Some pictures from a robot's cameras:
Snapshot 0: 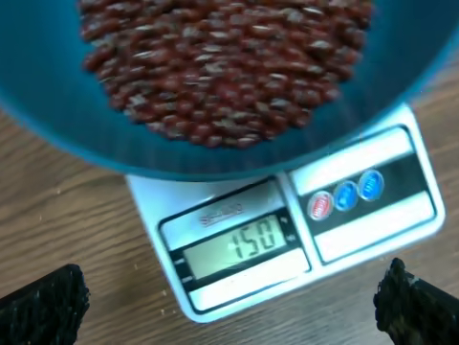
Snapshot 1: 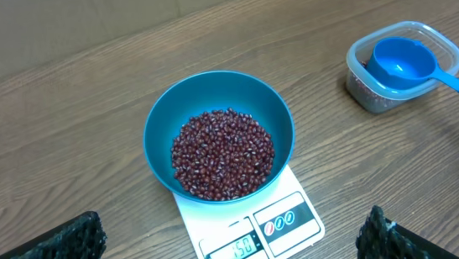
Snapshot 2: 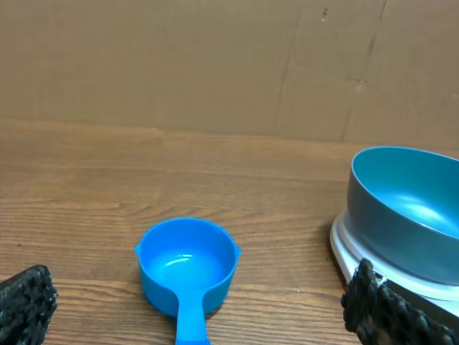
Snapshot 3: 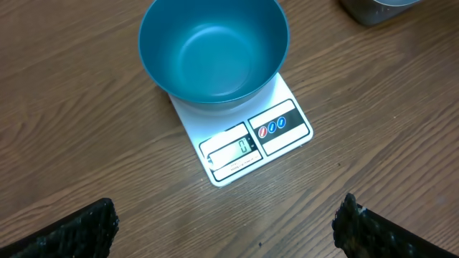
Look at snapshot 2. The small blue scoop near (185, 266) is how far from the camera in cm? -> ~30.9 cm.
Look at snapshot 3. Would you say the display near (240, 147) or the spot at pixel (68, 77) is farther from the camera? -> The spot at pixel (68, 77).
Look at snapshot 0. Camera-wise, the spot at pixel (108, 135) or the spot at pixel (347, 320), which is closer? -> The spot at pixel (108, 135).
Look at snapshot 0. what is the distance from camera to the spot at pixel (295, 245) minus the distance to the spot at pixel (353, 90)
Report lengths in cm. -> ~4.5 cm.
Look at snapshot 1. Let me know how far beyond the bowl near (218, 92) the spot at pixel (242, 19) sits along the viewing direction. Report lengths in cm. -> ~19.0 cm.
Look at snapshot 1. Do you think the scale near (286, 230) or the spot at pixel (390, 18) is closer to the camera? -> The scale near (286, 230).
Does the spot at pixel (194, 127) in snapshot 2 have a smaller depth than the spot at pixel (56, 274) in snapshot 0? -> No.
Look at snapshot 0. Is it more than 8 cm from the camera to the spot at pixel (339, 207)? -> Yes.
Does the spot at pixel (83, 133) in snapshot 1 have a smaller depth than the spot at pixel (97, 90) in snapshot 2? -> Yes.
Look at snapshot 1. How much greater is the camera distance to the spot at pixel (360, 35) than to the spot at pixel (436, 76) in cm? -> ~15.7 cm.
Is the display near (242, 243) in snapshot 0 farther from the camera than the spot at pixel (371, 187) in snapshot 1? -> No.
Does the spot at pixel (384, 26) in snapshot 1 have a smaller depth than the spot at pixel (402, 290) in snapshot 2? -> No.
